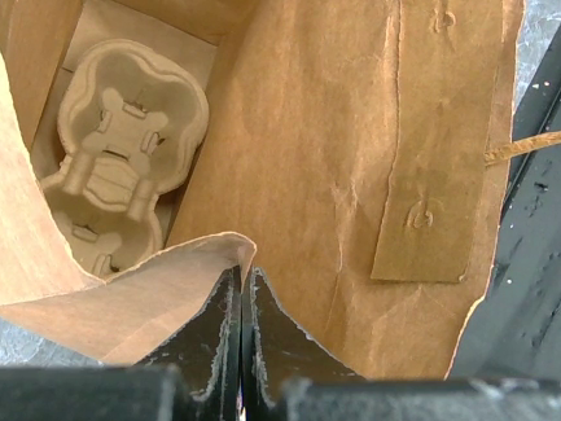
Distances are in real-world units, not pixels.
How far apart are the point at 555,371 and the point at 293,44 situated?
28.8cm

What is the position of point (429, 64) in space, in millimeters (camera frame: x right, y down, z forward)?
(53, -52, 185)

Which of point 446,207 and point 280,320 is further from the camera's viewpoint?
point 446,207

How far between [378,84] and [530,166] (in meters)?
0.255

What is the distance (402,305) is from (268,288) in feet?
0.201

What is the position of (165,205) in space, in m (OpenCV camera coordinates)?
(-0.088, -0.004, 0.383)

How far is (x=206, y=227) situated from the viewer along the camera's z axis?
0.317 meters

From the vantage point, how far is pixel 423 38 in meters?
0.190

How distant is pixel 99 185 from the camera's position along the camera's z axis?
1.159 feet

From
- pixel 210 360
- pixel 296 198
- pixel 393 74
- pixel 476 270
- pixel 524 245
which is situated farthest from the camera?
pixel 524 245

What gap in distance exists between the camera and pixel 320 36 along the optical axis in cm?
25.2

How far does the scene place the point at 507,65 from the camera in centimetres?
16.4

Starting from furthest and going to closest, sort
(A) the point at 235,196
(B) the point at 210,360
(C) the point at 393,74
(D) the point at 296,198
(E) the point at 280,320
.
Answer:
(A) the point at 235,196 > (D) the point at 296,198 > (C) the point at 393,74 > (E) the point at 280,320 > (B) the point at 210,360

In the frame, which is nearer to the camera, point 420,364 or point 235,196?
point 420,364

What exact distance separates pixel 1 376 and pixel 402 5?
8.06 inches

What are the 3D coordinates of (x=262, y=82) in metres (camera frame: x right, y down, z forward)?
(-0.011, -0.075, 0.297)

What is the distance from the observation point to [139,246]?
36.9cm

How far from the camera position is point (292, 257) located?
0.742ft

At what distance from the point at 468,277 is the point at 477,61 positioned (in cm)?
7.1

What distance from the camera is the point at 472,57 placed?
0.172m

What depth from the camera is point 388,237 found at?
0.593 feet

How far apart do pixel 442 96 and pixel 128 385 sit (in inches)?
6.57

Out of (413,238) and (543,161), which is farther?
(543,161)
